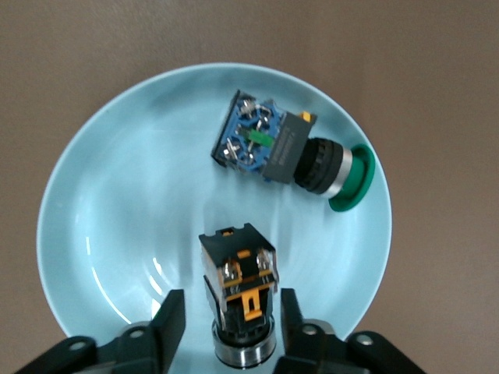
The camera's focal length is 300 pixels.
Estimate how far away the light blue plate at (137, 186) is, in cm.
15.3
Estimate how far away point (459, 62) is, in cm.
18.5
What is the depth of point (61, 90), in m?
0.145
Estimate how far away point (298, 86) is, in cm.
14.9
